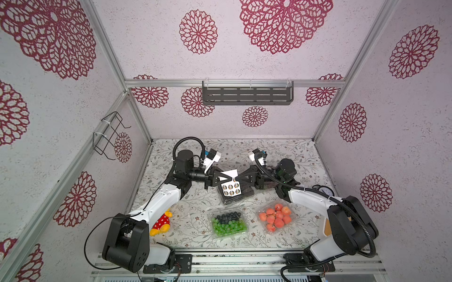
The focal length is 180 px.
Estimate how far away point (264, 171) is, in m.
0.555
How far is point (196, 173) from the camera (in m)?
0.672
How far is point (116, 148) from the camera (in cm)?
90.9
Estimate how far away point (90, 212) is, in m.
0.733
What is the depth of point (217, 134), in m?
1.254
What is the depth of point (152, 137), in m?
1.271
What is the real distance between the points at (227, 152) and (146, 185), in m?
0.531
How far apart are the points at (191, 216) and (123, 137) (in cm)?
57.4
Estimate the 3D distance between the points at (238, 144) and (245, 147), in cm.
5.6
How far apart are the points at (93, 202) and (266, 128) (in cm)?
104.8
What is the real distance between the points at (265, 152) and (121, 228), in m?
0.524
